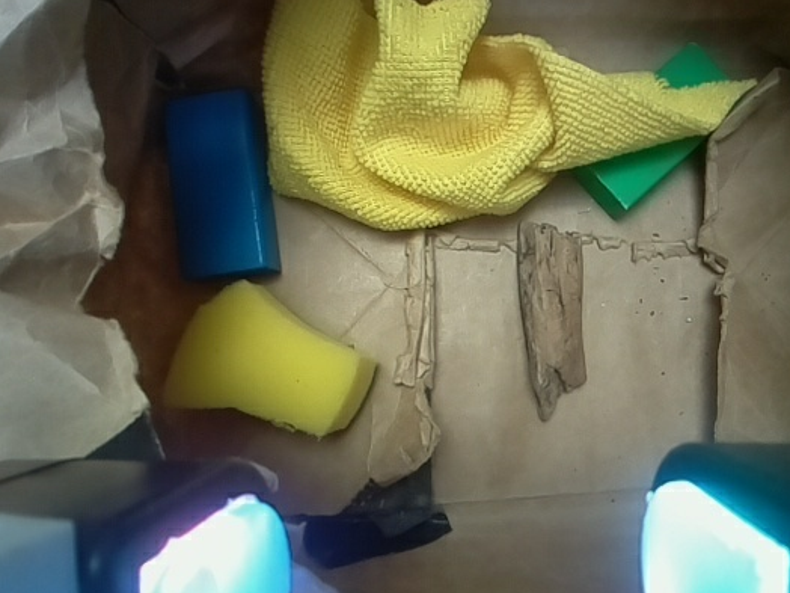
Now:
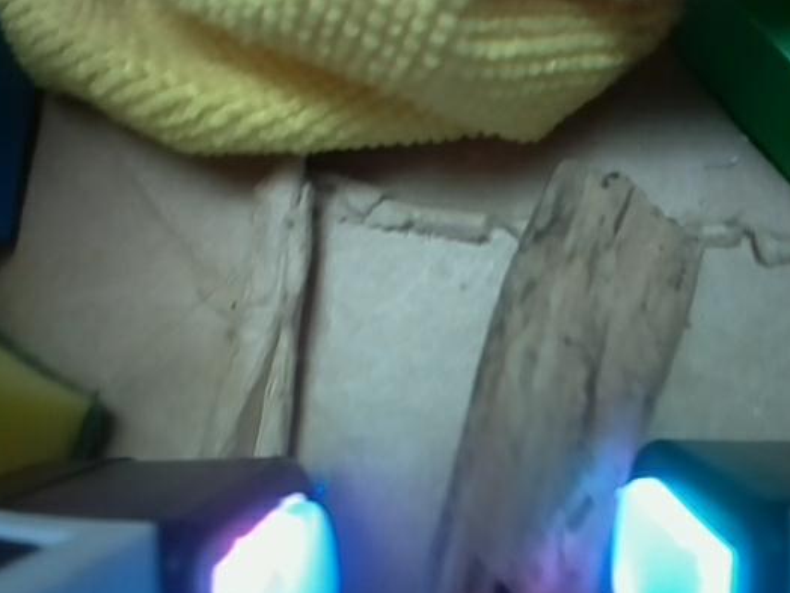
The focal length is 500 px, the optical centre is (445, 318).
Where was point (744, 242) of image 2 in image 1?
[594, 241]
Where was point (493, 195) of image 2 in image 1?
[499, 232]
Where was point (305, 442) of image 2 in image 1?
[440, 337]
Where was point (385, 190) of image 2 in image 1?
[456, 234]
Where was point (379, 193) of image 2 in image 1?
[454, 236]
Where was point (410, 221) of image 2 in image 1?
[468, 246]
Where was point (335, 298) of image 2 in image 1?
[442, 280]
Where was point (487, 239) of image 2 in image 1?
[499, 250]
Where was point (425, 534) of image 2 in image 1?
[491, 364]
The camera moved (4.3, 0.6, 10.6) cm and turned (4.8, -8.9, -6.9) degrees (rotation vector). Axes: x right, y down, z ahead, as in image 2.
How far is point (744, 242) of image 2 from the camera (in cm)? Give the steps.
Same point in image 1: (594, 241)
Lens distortion: too large to triangulate
Depth by eye ≈ 6.7 cm
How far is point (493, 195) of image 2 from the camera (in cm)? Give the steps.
Same point in image 1: (499, 232)
Lens distortion: small
Without the rotation = (499, 232) rotated by (-4.8, 8.9, 6.9) degrees = (586, 285)
Disparity in x = 586 - 493 = 93 px
Pixels from centre = 586 - 445 = 141 px
Depth = (focal length · move right - pixels from centre · move ahead) / disparity = (500 · 4.3 - 141 · 10.6) / 93 = (2150 - 1494.6) / 93 = 655.4 / 93 = 7.0 cm
